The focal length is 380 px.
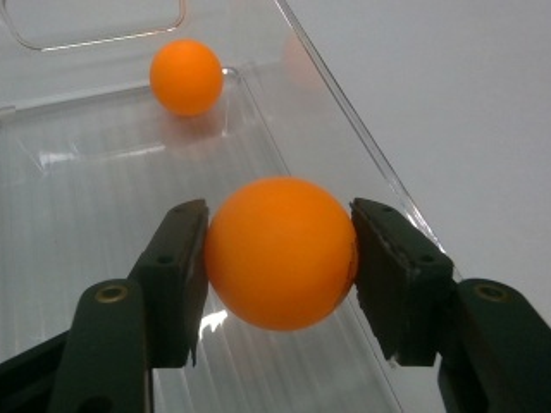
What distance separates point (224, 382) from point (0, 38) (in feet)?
0.843

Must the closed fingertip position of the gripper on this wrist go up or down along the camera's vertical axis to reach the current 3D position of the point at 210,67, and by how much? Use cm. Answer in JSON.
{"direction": "up", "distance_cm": 8.0}

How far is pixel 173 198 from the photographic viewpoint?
0.194 metres

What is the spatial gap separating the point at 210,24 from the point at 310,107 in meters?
0.099

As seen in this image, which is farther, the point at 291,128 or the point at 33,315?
the point at 291,128

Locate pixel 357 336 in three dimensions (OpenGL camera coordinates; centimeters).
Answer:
(3.7, -5.9, -17.4)

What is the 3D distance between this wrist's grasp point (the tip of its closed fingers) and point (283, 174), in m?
0.100

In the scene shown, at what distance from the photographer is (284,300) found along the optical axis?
85 millimetres

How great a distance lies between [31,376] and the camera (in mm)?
60

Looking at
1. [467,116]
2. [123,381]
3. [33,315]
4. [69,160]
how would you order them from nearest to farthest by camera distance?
[123,381] < [33,315] < [69,160] < [467,116]

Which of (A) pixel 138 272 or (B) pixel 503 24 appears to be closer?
(A) pixel 138 272

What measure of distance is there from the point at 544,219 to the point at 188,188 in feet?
0.652

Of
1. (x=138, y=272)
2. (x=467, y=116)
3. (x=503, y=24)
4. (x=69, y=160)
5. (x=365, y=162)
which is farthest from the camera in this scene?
(x=503, y=24)

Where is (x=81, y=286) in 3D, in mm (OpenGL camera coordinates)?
(-90, -37, -166)

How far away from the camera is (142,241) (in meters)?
0.180

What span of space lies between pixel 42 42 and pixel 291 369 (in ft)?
0.829

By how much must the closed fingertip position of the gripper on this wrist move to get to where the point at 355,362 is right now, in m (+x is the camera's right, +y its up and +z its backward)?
(0.036, -0.062, -0.055)

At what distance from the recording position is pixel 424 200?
216 mm

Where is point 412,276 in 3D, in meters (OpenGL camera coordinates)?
(0.026, -0.013, -0.073)

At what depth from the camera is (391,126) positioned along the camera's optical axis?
0.240m

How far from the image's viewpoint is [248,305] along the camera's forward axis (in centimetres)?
8.6

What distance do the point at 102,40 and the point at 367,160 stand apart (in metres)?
0.192

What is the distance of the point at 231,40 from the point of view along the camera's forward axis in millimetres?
258

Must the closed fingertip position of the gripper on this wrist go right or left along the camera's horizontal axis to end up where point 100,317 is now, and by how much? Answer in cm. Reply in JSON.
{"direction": "left", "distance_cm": 2.9}

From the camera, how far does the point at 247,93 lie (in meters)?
0.236

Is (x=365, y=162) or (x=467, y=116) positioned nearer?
(x=365, y=162)

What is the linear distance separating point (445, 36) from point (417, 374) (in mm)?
243
